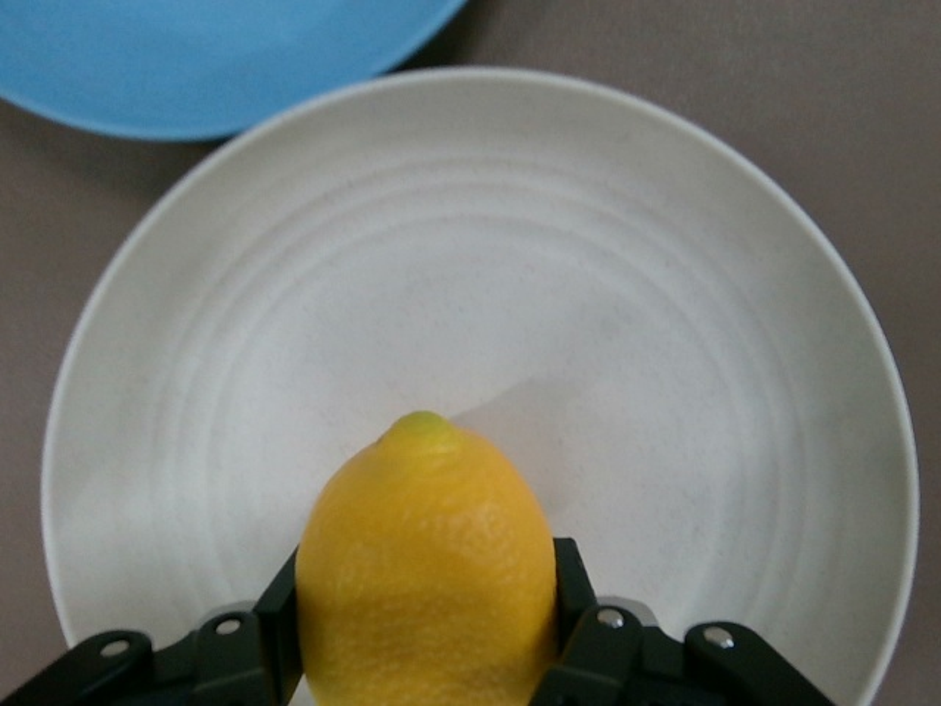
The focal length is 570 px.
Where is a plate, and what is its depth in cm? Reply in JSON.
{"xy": [487, 296], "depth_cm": 16.8}
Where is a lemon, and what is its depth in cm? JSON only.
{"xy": [427, 572], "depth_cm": 11.5}
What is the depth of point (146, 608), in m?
0.161
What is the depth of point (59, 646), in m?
0.189
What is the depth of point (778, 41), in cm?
17.0
